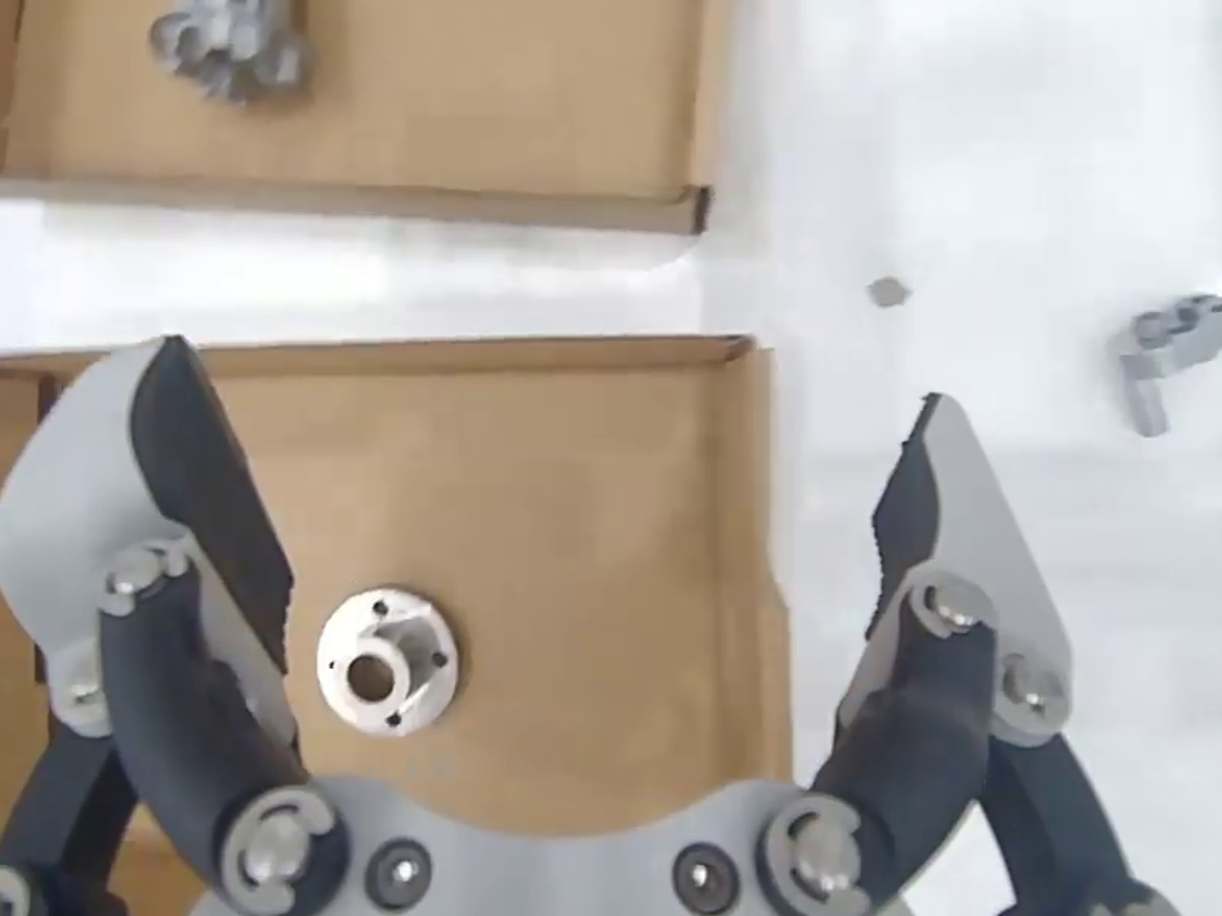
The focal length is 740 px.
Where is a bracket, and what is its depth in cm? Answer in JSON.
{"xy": [1182, 334], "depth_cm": 23.0}
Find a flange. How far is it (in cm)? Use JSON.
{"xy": [385, 666], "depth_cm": 27.8}
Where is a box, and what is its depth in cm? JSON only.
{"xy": [594, 535], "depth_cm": 27.1}
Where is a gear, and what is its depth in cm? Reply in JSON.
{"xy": [234, 20], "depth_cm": 26.4}
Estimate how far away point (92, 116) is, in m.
0.324
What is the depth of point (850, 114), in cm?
26.6
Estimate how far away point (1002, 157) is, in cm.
25.7
